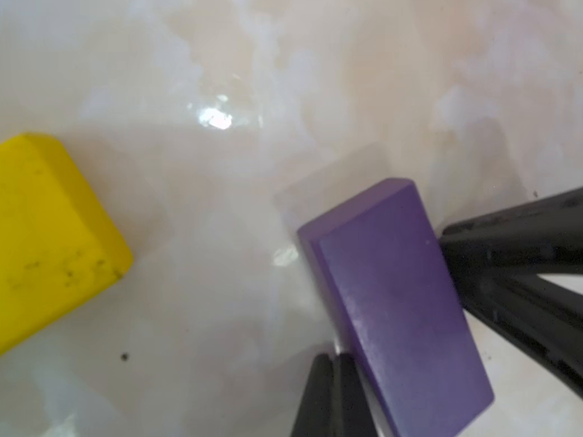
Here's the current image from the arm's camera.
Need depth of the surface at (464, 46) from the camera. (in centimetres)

9.9 cm or so.

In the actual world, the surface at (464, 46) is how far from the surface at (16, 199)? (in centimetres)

It comes to 11.0 cm.

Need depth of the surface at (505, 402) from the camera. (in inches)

It's 4.6 in away.

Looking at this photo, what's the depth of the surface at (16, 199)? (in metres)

0.069 m or so.

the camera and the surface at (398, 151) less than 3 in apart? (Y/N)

N

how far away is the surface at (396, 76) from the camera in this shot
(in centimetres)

The depth is 9.6 cm.

